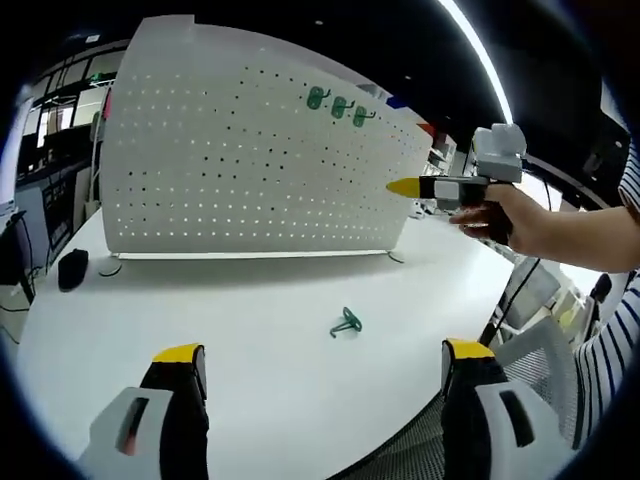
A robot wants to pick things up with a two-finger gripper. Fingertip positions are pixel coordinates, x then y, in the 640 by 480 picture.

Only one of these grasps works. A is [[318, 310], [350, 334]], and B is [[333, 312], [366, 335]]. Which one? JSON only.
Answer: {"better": "B", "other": "slips"}

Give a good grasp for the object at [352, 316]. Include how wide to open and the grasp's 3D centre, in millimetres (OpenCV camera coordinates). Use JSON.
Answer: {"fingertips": [[325, 317], [372, 328]], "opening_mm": 73, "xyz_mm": [42, 114, 299]}

